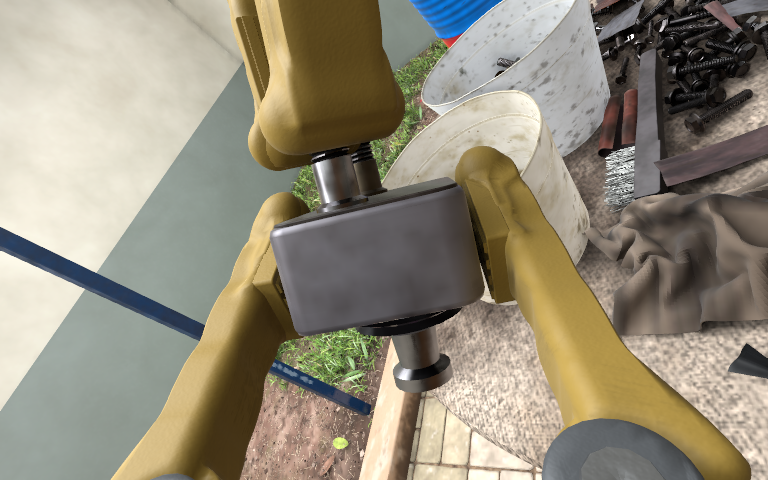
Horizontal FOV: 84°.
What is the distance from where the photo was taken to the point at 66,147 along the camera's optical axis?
8.904 feet

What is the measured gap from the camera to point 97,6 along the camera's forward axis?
10.220ft

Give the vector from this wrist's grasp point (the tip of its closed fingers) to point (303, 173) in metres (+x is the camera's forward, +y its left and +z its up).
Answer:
(3.679, 0.719, 0.584)

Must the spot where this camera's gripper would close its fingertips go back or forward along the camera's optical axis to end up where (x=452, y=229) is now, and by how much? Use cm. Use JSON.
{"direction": "back", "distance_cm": 4.5}

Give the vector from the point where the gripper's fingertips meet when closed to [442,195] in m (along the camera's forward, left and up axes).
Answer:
(-0.045, -0.011, 0.001)

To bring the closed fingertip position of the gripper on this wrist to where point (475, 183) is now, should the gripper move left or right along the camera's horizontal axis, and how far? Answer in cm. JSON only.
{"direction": "right", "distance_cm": 2.4}

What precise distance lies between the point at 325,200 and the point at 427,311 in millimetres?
37

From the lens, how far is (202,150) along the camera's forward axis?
11.071ft

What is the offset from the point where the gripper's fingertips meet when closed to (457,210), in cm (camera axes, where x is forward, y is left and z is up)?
(-4.4, -1.5, -0.2)

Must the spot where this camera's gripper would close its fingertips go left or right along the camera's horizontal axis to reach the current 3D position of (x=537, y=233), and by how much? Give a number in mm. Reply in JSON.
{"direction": "right", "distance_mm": 33}

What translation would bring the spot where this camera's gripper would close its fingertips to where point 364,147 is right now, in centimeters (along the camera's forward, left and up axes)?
(1.1, 0.8, 2.3)

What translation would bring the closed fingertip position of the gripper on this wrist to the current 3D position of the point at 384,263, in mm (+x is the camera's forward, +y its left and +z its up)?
(-42, 1, -14)

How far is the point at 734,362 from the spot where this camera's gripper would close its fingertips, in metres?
0.209

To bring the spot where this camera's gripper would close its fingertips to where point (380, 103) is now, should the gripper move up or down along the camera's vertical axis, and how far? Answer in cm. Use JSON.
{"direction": "up", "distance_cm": 1.9}

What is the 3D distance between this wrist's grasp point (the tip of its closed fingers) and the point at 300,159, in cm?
3.4

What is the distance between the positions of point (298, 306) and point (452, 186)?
44 millimetres

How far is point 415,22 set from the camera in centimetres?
325.9

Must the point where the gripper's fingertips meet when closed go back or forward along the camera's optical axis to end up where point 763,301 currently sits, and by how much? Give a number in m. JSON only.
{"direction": "forward", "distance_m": 0.078}

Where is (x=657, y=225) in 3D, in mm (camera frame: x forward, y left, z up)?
(278, -178, 9)

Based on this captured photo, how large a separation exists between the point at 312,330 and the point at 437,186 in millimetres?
43
